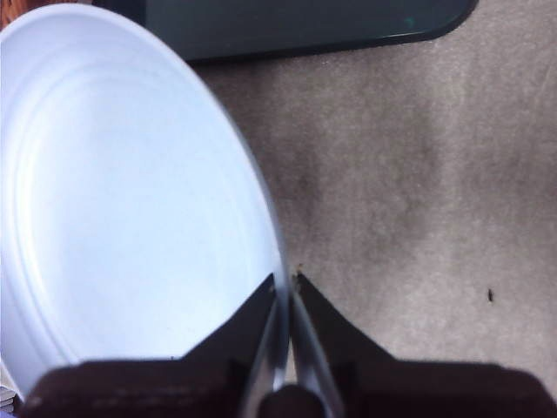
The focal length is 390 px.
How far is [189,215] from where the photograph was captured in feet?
0.546

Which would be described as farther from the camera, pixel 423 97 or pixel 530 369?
pixel 423 97

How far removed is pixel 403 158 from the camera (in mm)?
199

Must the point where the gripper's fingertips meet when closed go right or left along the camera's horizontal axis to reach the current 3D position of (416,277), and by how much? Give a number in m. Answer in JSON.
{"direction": "right", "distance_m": 0.063}

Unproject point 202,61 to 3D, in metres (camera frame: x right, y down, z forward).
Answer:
(-0.053, -0.093, 0.251)

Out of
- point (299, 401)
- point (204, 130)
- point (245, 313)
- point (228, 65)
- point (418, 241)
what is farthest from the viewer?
point (228, 65)

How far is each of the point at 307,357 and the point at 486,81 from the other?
0.157m

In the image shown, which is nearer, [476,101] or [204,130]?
[204,130]

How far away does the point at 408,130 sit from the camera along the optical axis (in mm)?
199

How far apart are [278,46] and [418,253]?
138mm

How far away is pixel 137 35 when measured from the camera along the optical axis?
142 millimetres

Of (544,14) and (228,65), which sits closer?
(544,14)

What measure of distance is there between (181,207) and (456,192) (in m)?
0.128

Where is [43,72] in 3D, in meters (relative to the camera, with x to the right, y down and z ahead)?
(-0.106, -0.059, 0.172)

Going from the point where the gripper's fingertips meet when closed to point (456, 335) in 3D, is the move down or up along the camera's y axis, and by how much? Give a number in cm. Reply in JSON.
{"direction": "down", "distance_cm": 3.0}

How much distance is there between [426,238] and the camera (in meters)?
0.192

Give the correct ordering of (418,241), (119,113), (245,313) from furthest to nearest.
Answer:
(418,241) → (119,113) → (245,313)

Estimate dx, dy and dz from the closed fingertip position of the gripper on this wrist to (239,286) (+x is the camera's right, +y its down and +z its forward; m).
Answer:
(-0.019, 0.002, 0.034)

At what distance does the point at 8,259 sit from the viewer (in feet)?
0.701

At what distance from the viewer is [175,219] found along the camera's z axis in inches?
6.73

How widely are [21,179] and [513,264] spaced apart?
0.243 metres

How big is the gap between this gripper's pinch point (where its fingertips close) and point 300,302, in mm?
17

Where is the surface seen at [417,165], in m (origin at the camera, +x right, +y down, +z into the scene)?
(0.066, -0.021, 0.196)

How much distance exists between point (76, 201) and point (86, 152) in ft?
0.090

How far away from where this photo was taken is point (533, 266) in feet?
0.564

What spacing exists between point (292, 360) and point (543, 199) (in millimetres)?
143

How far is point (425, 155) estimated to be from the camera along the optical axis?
19.4 centimetres
